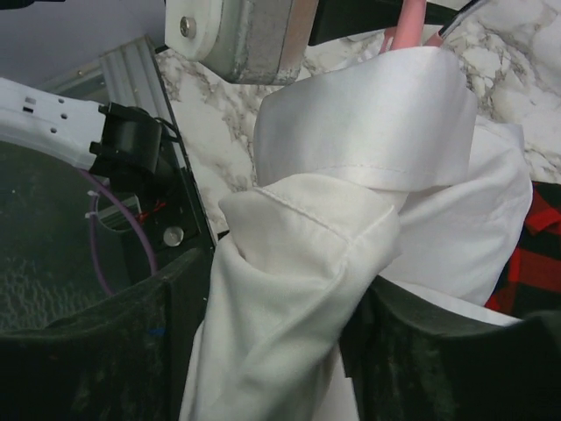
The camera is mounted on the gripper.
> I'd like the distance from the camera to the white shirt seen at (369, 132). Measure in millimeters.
The camera is 127 millimeters from the white shirt seen at (369, 132).
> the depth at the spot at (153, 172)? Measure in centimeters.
I'd say 40.8 centimeters.
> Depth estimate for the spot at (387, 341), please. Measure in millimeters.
Roughly 72 millimeters.
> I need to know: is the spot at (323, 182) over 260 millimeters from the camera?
no
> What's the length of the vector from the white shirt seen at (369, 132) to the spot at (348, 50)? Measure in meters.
~0.469 meters
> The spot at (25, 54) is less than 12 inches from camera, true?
no
